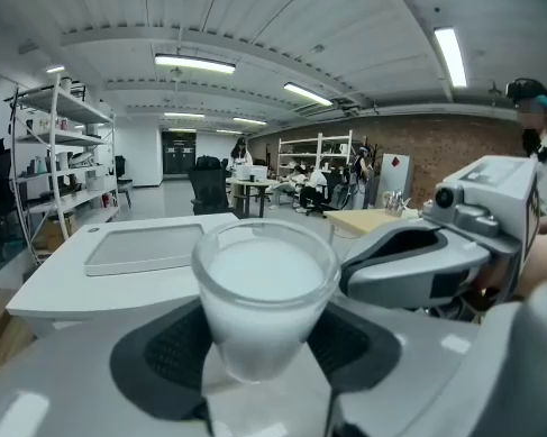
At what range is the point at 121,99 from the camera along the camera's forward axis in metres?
2.833

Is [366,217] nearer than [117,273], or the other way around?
[117,273]

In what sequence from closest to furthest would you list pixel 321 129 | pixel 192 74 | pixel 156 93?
pixel 192 74
pixel 156 93
pixel 321 129

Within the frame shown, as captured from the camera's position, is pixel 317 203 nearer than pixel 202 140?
Yes

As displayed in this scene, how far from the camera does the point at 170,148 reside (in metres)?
4.849

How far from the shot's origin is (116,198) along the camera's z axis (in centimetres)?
234.2

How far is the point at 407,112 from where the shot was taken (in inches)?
96.72

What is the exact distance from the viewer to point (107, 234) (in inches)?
17.18

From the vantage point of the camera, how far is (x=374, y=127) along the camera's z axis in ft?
10.366

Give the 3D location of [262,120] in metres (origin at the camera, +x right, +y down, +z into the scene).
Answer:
(-0.323, -3.080, 4.863)

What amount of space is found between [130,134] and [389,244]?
699.7 centimetres

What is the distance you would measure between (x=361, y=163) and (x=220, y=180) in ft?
7.317

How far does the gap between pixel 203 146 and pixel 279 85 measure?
3.198 meters

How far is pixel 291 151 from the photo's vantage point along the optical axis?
5020 mm

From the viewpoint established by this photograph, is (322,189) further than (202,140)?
No

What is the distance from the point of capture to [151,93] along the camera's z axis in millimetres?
2906

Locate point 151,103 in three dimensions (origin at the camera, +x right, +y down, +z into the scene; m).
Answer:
(-3.406, -3.247, 3.512)

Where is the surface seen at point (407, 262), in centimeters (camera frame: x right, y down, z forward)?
(8.1, 2.7, 8.8)

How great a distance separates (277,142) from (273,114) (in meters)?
0.905

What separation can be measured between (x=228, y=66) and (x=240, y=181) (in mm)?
1630

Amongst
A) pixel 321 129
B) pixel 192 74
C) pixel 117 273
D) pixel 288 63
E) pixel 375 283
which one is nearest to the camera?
pixel 375 283

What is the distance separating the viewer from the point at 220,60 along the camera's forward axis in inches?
78.51

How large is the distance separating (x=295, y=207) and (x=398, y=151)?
97.49 inches
